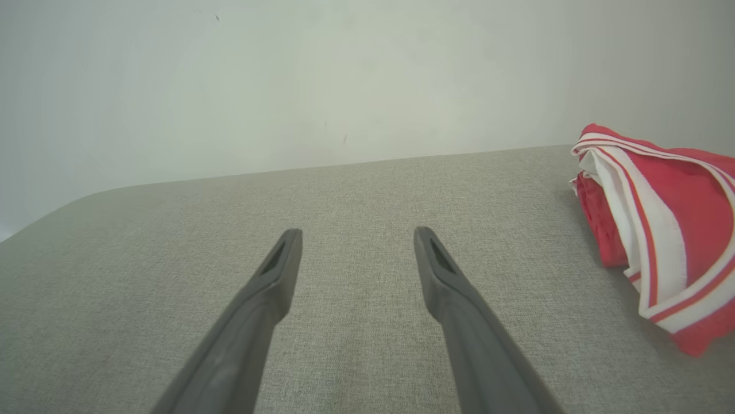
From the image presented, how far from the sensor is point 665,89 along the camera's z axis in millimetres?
480

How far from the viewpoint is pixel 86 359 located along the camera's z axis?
0.670 feet

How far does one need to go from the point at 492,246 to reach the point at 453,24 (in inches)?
16.94

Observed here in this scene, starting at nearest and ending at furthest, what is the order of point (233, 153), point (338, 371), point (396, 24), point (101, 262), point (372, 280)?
point (338, 371), point (372, 280), point (101, 262), point (396, 24), point (233, 153)

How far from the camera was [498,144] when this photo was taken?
1.855 feet

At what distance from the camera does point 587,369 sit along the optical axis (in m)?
0.155

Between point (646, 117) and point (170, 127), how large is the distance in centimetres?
95.8

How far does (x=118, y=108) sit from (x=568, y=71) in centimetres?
89.7

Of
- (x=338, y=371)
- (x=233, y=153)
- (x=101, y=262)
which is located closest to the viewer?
(x=338, y=371)

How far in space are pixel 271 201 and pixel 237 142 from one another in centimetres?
34.4

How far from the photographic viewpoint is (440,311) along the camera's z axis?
83 millimetres

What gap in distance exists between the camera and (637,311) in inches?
6.90

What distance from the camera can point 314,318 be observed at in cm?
20.3

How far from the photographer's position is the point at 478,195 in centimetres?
30.3

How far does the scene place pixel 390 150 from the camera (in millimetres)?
595

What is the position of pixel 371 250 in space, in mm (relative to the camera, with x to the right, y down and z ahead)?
(3, 19, 249)

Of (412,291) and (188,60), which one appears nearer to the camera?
(412,291)

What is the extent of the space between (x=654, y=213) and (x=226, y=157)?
0.698m

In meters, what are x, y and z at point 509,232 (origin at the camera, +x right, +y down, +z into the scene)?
(0.123, 0.003, 0.247)

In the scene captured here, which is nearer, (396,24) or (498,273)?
(498,273)

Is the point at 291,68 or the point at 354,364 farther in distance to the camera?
the point at 291,68

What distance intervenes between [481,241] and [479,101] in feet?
1.302

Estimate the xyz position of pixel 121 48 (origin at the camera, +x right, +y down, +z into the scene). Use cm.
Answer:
(-48.5, -35.5, 52.8)
